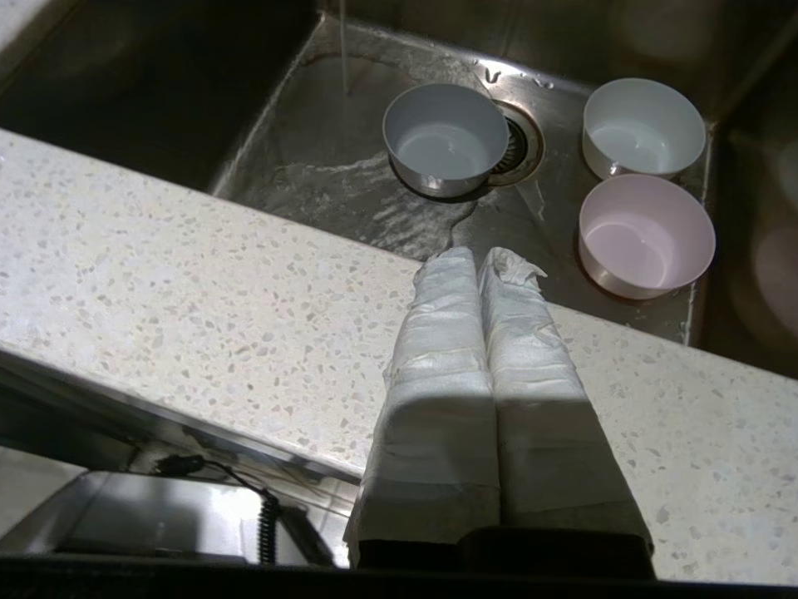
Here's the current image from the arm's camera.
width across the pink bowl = 12 centimetres
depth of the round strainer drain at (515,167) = 55 centimetres
